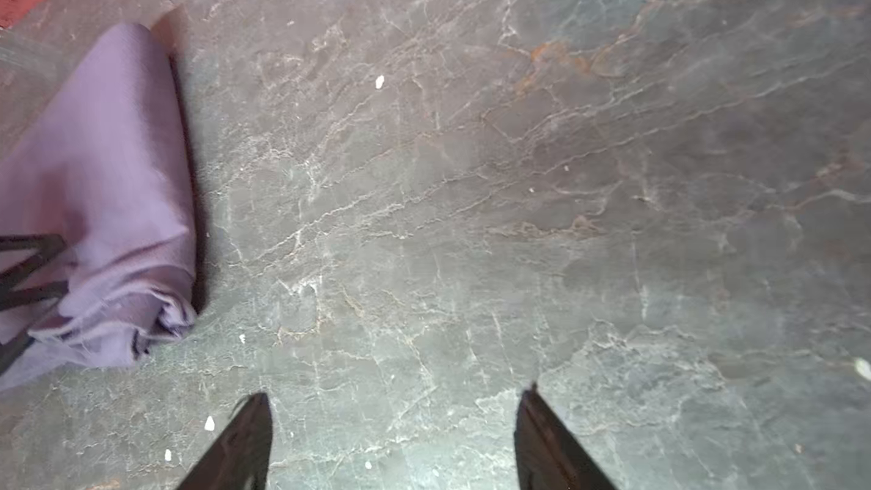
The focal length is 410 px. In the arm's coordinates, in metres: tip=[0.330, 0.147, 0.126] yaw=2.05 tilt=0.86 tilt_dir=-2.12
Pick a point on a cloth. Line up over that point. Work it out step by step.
Cloth: pixel (90, 181)
Spot straight below the gripper: (517, 360)
Error right in the picture ~ -0.364 m
Error up in the picture ~ 0.120 m
Picture right, in the arm's axes = (cos(yaw), sin(yaw)) = (cos(2.05), sin(2.05)) = (-0.461, 0.887)
Picture up, in the arm's axes = (-sin(yaw), cos(yaw)) = (-0.887, -0.461)
Move = error right * picture right + error up * picture up = -0.364 * (-0.461, 0.887) + 0.120 * (-0.887, -0.461) = (0.061, -0.378) m
New position = tip + move = (0.330, 0.147) + (0.061, -0.378) = (0.391, -0.231) m
Length of the move = sqrt(0.061**2 + (-0.378)**2) = 0.383 m
Already lined up (within 0.02 m)? 0.383 >= 0.02, so no
